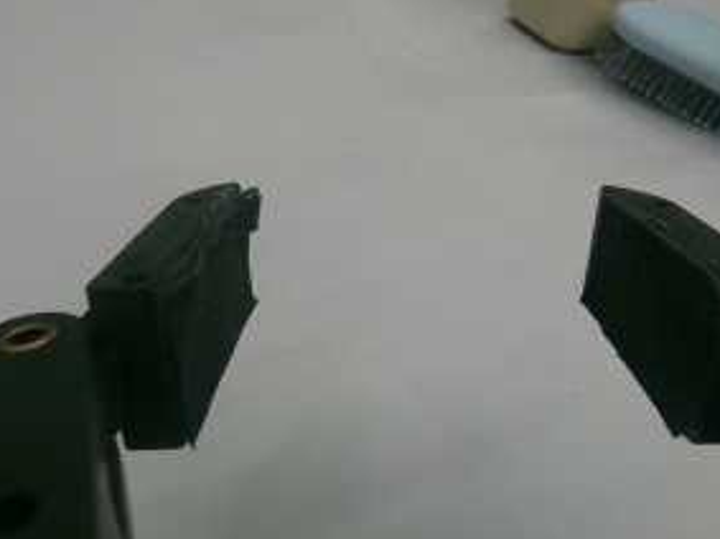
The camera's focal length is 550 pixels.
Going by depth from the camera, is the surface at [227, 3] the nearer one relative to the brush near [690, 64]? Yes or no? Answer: no
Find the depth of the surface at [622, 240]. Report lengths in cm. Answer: about 9.6 cm
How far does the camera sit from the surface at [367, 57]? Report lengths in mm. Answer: about 338 mm
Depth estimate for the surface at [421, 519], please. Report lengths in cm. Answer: about 14.1 cm
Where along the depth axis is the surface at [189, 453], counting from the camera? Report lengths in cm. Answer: about 14.9 cm
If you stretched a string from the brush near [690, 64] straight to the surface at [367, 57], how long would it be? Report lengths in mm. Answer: about 188 mm
